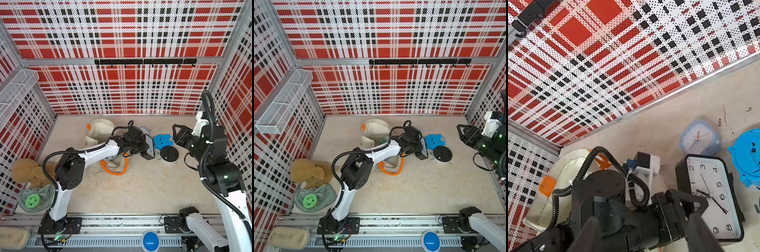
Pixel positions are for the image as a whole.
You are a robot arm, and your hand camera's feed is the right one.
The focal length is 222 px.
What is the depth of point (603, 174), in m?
0.31
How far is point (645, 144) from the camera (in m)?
0.72
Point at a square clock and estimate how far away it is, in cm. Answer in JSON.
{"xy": [714, 182], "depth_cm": 48.3}
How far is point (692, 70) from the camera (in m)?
0.73
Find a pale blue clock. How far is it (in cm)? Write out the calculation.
Location: (698, 139)
Edge pixels: (680, 137), (719, 137)
Size in pixels = 719 - 680 = 39 px
Physical size ≈ 10.6 cm
Depth = focal length · physical size / size in pixels = 222 · 10.6 / 39 = 60.3 cm
